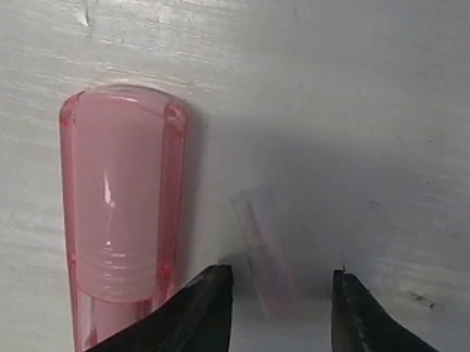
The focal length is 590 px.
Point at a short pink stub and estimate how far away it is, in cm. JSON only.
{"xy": [123, 220], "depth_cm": 13.3}
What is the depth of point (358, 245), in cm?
14.8
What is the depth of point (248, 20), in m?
0.13
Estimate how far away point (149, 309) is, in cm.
14.4
